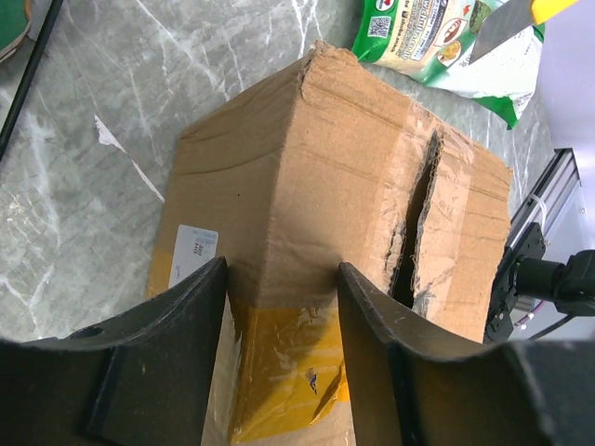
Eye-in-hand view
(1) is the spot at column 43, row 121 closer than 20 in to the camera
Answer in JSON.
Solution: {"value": true}
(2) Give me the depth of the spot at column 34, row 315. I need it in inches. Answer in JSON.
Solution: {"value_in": 9.3}
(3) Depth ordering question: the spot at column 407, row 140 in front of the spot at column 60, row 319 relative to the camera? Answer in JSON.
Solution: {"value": true}
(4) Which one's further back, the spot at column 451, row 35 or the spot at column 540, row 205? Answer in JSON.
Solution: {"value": "spot at column 540, row 205"}
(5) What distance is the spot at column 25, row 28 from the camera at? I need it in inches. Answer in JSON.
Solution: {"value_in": 7.5}
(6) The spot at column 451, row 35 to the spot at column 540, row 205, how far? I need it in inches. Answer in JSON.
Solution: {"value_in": 16.9}
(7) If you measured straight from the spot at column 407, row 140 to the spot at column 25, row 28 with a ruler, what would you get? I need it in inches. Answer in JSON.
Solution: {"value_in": 8.1}
